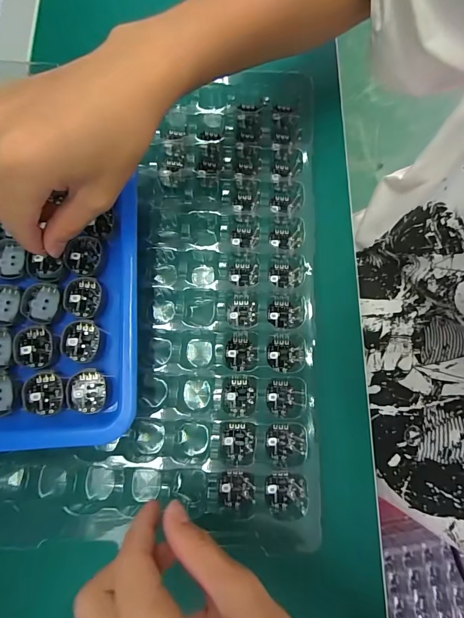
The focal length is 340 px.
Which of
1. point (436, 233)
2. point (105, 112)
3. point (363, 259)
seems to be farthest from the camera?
point (363, 259)

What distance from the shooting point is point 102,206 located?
19.5 centimetres

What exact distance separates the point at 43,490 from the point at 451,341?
0.328m

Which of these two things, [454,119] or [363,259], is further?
[363,259]

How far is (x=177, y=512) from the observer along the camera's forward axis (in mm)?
178

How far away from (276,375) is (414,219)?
16.5 cm

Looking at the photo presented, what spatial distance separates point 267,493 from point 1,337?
8.32 inches

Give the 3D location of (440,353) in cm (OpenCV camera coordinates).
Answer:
(16.9, 3.6, 27.6)

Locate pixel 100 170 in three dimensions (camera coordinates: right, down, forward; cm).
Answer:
(-6.8, -7.2, 17.6)

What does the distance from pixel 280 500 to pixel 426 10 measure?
0.348 m

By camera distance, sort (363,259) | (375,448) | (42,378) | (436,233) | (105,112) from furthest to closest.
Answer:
(363,259) > (375,448) > (436,233) > (42,378) > (105,112)

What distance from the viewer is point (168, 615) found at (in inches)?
5.11

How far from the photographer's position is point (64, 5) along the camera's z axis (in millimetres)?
467

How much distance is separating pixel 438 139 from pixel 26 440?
36.2cm

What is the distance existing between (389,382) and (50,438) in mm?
267

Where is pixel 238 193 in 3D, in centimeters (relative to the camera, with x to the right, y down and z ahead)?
(0.6, -10.0, 29.2)

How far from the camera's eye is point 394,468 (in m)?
0.275

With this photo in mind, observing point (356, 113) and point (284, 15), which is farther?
point (356, 113)

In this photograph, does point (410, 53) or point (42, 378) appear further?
point (410, 53)

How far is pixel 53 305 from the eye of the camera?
0.238 m

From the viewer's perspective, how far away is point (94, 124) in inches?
6.52

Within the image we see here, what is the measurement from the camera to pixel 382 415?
302 mm

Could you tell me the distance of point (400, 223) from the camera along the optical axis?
300mm
